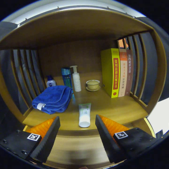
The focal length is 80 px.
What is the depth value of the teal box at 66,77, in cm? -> Somewhere near 43.6 cm.
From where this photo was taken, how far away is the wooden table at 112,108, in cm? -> The wooden table at 112,108 sits about 30.7 cm away.
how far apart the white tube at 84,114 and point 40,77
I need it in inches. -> The distance is about 16.1 in.
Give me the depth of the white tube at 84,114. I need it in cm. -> The camera is 24.4 cm from the white tube at 84,114.
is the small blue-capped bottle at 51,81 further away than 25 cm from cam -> Yes.
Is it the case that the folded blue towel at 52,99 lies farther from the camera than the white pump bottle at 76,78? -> No.
